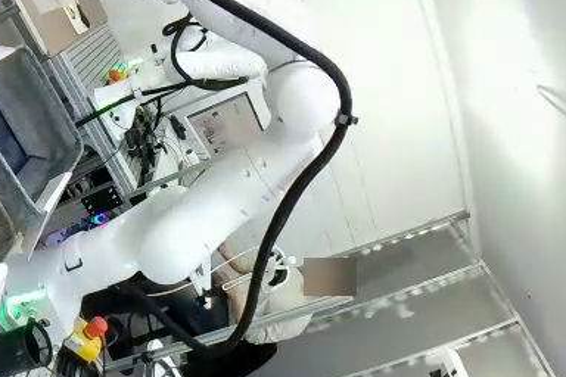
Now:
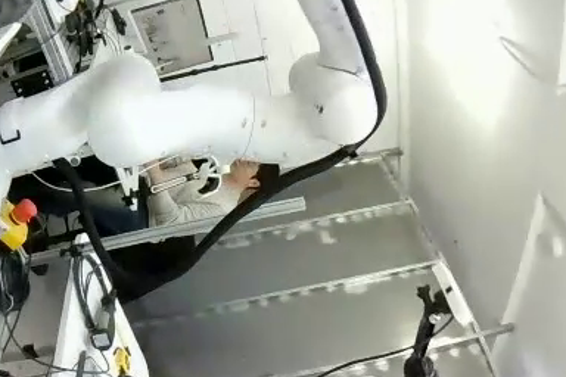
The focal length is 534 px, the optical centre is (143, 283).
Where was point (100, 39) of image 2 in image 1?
[161, 148]
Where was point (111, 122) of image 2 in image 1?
[157, 250]
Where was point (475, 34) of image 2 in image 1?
[515, 86]
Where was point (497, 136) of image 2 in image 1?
[551, 185]
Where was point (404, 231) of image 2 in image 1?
[478, 295]
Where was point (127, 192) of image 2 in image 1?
[200, 292]
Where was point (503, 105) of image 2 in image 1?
[551, 153]
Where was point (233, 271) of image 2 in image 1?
[316, 355]
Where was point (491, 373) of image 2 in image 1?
out of view
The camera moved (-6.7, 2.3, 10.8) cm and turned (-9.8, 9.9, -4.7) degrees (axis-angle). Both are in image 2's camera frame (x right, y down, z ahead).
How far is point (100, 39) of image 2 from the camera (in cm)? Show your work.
Same point in image 1: (161, 148)
Lens distortion: too large to triangulate
Depth ≈ 213.7 cm
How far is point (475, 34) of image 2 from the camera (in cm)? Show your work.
Same point in image 1: (515, 86)
Lens distortion: too large to triangulate
Depth ≈ 211.0 cm
